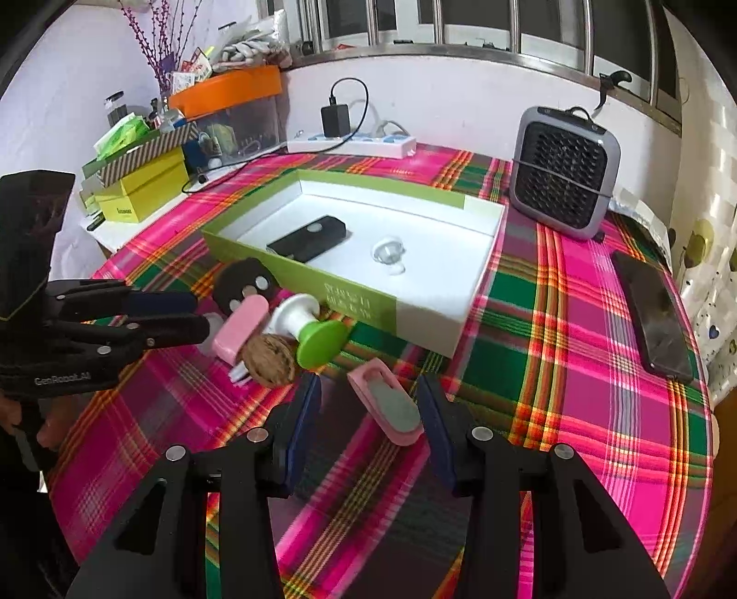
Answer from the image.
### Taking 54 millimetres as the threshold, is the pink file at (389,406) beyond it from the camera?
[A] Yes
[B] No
[A] Yes

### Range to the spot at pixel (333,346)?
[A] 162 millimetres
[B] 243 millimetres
[A] 162 millimetres

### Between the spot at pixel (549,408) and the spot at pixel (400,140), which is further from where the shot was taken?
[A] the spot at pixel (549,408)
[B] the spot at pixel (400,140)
[B] the spot at pixel (400,140)

